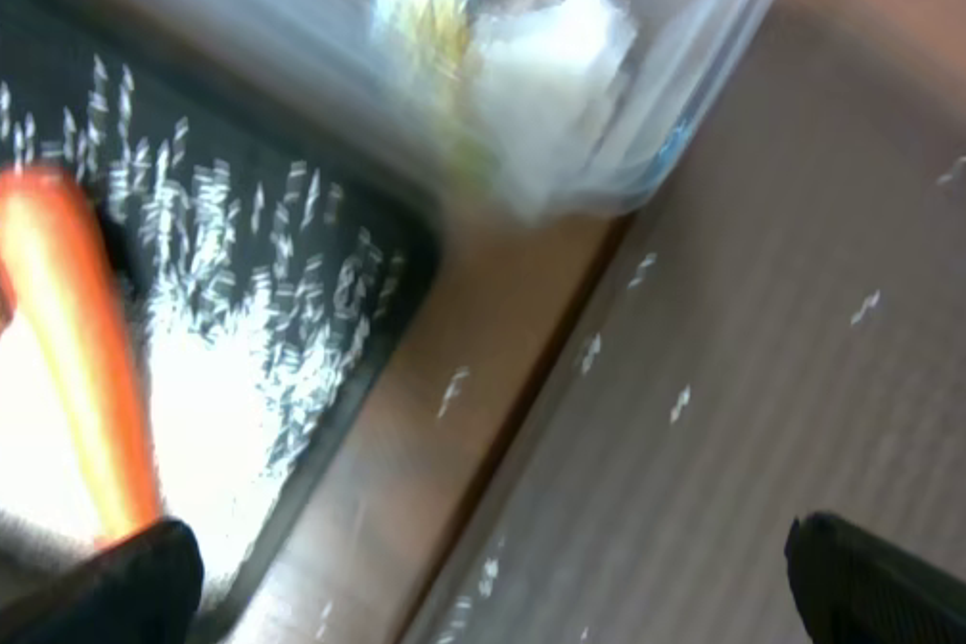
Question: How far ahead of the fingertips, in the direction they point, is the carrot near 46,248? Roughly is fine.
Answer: About 0.12 m.

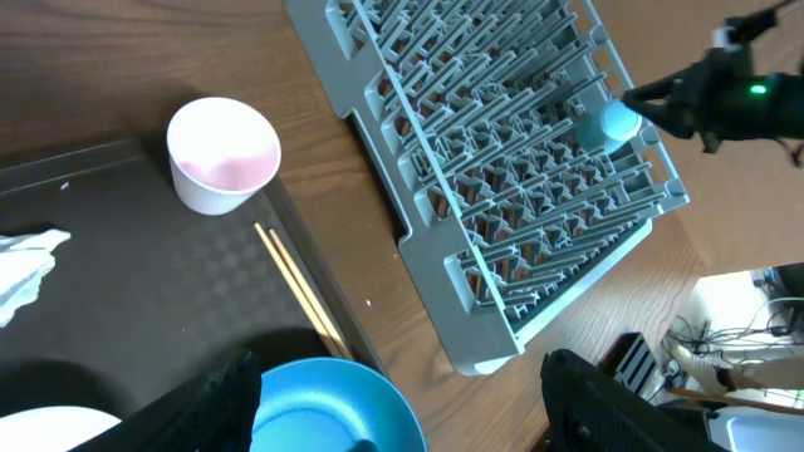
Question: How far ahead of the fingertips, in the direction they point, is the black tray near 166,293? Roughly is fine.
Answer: About 0.19 m.

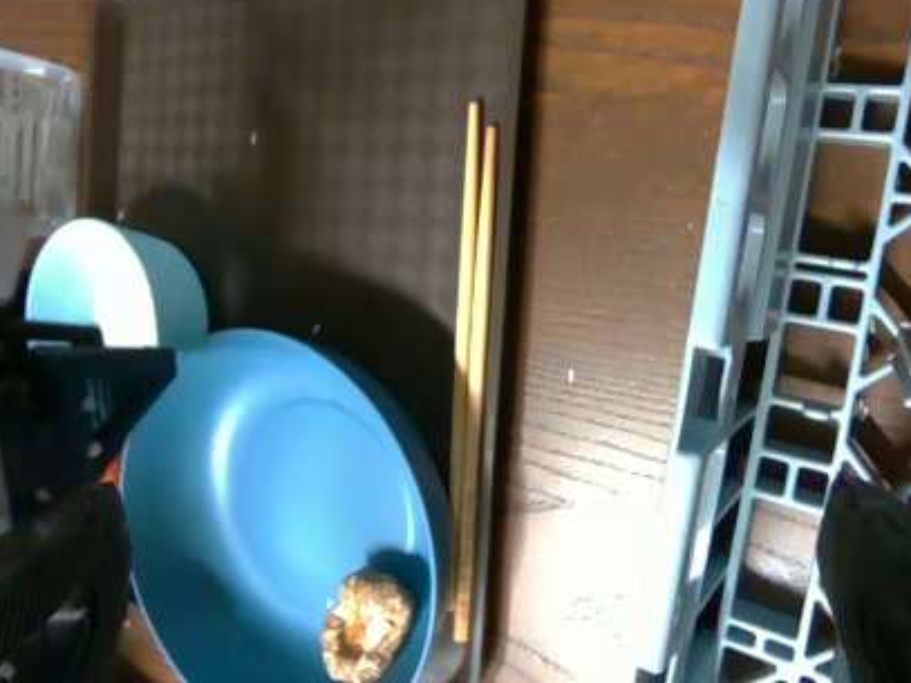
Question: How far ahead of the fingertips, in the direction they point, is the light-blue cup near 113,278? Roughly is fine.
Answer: About 0.33 m.

